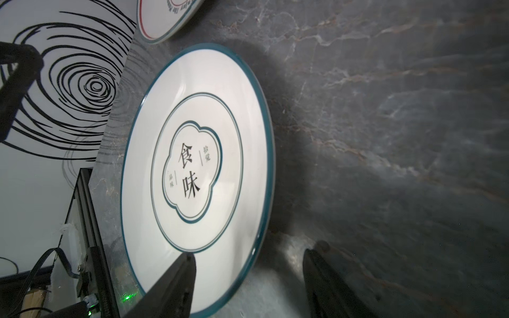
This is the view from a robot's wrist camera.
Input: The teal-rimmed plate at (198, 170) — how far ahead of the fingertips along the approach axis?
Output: Approx. 7.0 cm.
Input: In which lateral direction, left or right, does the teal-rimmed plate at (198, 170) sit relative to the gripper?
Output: The teal-rimmed plate at (198, 170)? left.
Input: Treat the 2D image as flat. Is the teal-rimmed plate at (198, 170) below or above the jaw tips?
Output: The teal-rimmed plate at (198, 170) appears above the jaw tips in the 2D image.
